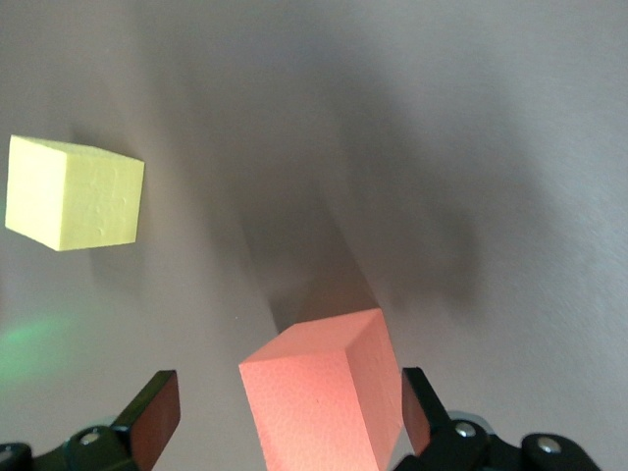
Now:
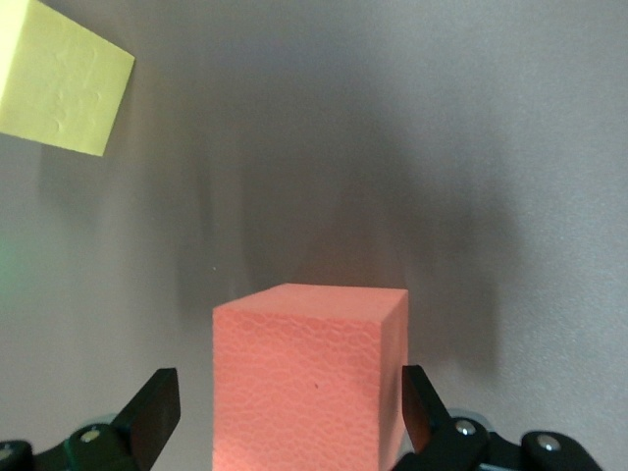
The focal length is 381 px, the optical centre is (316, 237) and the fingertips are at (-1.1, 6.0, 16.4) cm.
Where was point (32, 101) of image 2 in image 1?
[80, 221]
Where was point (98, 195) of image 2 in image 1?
[138, 272]
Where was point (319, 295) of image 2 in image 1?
[313, 332]
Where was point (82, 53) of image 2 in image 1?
[107, 175]
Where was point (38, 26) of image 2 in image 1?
[75, 170]
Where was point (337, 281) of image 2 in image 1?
[331, 313]
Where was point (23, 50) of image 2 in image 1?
[68, 190]
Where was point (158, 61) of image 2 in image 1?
[163, 157]
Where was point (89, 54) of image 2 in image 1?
[112, 173]
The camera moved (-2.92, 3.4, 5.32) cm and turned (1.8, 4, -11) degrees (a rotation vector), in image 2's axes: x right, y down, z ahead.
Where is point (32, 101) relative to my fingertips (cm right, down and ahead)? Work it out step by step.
Match in image 1: (80, 221)
Lens distortion: small
Corrected for the turn = (80, 221) rotated by (-1.8, -4, 11) degrees = (49, 183)
Parallax in y = 183 − 101 = 82 px
Pixels from centre = 183 − 237 = -54 px
Depth = (focal length × move down − pixels from centre × move ahead) ÷ parallax = (381 × 3.4 − (-54) × 5.32) ÷ 82 = (1295.4 − (-287.28)) ÷ 82 = 1582.68 ÷ 82 = 19.3 cm
Right of the camera ≈ -14.5 cm
Down from the camera ≈ -7.0 cm
Offset = (right, down, depth) − fingertips = (-14.5, -7.0, 19.3) − (-1.1, 6.0, 16.4) = (-13.4, -13.0, 2.9) cm
Between the fingers? no
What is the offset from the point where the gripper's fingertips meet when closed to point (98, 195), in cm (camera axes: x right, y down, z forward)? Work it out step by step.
Match in image 1: (138, 272)
Lens distortion: small
Corrected for the turn = (138, 272) rotated by (-1.8, -4, 11) degrees = (99, 247)
Parallax in y = 247 − 195 = 52 px
Pixels from centre = 247 − 237 = 10 px
Depth = (focal length × move down − pixels from centre × move ahead) ÷ parallax = (381 × 3.4 − 10 × 5.32) ÷ 52 = (1295.4 − 53.2) ÷ 52 = 1242.2 ÷ 52 = 23.9 cm
Right of the camera ≈ -13.8 cm
Down from the camera ≈ -2.6 cm
Offset = (right, down, depth) − fingertips = (-13.8, -2.6, 23.9) − (-1.1, 6.0, 16.4) = (-12.7, -8.6, 7.5) cm
Between the fingers? no
